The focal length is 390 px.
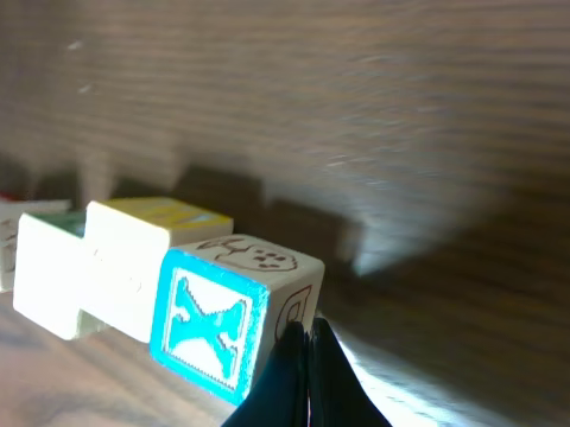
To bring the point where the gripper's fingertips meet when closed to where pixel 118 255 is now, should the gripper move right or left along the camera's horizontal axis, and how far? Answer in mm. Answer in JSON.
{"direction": "left", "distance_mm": 47}

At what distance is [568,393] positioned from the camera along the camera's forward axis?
8.0cm

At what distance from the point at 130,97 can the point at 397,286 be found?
0.357 feet

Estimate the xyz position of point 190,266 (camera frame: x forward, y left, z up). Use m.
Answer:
(0.087, 0.021, -0.012)

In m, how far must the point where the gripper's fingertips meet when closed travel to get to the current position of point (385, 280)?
0.028

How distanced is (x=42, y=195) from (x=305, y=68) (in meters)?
0.126

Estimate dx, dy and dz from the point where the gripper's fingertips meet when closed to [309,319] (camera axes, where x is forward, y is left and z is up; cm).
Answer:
(0.3, -0.3, 0.7)

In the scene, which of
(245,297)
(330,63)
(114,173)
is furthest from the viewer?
(114,173)

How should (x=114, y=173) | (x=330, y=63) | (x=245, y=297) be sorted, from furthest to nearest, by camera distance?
(x=114, y=173) → (x=330, y=63) → (x=245, y=297)

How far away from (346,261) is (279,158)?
3.4 centimetres

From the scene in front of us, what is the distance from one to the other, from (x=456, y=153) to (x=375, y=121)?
0.069 ft

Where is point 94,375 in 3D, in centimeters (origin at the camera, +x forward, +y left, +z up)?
(15.5, 7.6, -6.4)

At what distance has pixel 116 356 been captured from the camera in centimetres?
14.9

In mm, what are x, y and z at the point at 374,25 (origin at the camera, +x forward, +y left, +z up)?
(95, -22, 47)

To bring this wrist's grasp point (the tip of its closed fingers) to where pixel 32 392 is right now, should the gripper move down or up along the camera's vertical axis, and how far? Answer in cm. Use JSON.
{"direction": "down", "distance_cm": 4.6}

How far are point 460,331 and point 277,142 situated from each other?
0.224 feet

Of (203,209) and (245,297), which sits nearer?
(245,297)

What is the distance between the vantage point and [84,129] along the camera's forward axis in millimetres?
149

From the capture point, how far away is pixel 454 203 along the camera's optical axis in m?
0.089

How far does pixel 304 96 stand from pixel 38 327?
155 mm

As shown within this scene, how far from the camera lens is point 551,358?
81mm

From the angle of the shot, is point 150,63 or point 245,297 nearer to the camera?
point 245,297

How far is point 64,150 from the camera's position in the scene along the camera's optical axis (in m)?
0.155

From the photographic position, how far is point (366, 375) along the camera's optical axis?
102mm

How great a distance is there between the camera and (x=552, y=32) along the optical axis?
0.078m

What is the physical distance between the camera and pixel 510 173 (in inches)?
3.27

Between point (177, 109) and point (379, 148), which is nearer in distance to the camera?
point (379, 148)
